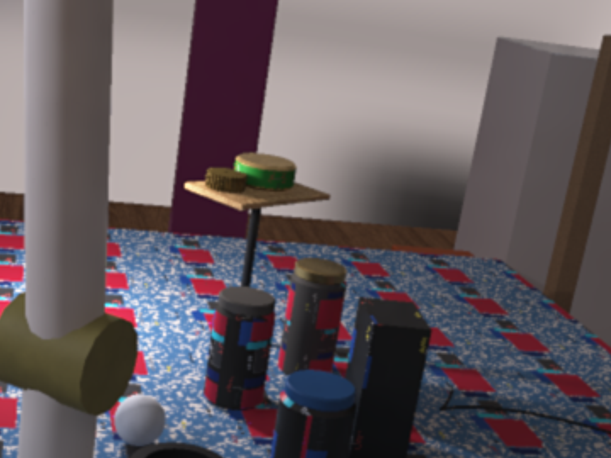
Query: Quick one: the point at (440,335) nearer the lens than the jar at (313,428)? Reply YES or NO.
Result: NO
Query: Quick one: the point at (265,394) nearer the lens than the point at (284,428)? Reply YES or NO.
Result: NO
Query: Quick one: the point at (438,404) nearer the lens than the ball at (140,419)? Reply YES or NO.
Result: NO
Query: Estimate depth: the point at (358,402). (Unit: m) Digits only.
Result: 1.20
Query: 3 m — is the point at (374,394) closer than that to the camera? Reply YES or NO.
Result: YES
